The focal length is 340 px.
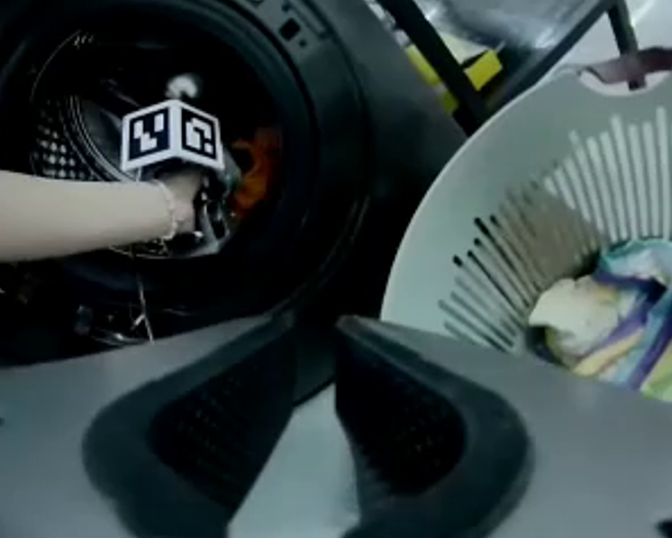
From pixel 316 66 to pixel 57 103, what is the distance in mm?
649

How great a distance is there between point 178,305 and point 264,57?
1.097ft

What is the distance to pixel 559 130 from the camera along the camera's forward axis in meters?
0.256

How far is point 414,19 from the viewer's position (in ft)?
1.471

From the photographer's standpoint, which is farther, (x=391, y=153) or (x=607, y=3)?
(x=607, y=3)

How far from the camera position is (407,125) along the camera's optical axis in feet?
1.250

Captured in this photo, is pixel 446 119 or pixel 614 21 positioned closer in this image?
pixel 446 119

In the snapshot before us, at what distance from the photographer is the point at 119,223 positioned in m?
0.265

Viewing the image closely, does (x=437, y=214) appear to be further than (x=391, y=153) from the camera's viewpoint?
No

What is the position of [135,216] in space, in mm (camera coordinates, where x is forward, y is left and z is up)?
(279, 178, 37)

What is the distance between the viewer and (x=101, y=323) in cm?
41.2

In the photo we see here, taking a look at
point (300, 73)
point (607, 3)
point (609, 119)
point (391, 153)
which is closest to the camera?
point (609, 119)

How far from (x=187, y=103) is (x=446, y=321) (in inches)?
27.64

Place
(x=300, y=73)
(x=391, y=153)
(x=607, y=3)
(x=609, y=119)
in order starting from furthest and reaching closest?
(x=607, y=3) → (x=391, y=153) → (x=300, y=73) → (x=609, y=119)

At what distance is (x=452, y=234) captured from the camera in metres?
0.284

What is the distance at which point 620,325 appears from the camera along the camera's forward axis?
33.4 cm

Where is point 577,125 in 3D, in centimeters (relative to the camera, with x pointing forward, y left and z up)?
(24.9, -21.7, 11.0)

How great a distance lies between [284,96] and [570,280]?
40.1cm

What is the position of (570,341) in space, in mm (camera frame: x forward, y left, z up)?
(367, -263, -97)

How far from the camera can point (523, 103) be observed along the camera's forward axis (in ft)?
0.775

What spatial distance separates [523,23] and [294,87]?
68.1 cm

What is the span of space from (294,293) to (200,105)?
0.507 metres

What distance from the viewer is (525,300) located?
38.7 centimetres
